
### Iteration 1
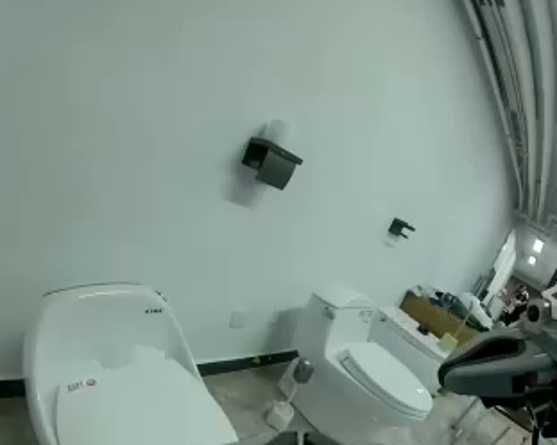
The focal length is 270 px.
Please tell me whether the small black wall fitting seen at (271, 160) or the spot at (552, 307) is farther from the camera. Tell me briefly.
The small black wall fitting seen at (271, 160), by depth.
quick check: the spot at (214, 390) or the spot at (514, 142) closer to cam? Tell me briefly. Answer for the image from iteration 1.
That would be the spot at (214, 390).

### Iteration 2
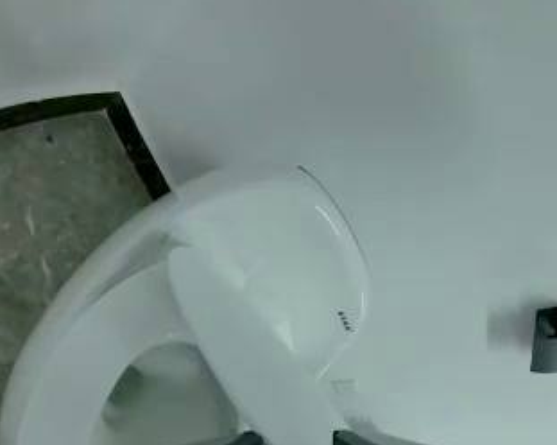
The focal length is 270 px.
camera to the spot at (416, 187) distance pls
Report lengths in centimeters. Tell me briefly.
The depth is 59.6cm.
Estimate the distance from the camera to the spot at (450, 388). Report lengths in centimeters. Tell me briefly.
It's roughly 69.8cm from the lens.
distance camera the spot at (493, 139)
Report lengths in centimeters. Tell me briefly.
Somewhere near 49.8cm.
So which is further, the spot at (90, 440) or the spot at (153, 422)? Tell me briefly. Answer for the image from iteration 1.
I'd go with the spot at (153, 422).
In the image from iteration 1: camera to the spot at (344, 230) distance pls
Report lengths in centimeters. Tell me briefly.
Looks like 147.8cm.
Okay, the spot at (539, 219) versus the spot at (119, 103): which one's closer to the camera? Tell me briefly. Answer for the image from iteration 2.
The nearer one is the spot at (539, 219).
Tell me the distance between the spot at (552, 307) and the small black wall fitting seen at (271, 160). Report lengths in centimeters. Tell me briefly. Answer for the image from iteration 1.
Best guess: 87.2cm.
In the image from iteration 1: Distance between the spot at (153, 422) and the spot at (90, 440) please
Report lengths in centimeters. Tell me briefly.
Just about 14.0cm.
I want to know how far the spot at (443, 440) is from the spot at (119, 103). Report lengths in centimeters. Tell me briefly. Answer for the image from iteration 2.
~177.0cm
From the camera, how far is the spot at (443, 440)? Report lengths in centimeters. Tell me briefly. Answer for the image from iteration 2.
It's about 76.9cm away.
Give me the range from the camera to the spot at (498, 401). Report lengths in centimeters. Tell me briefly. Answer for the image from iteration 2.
63.0cm from the camera.
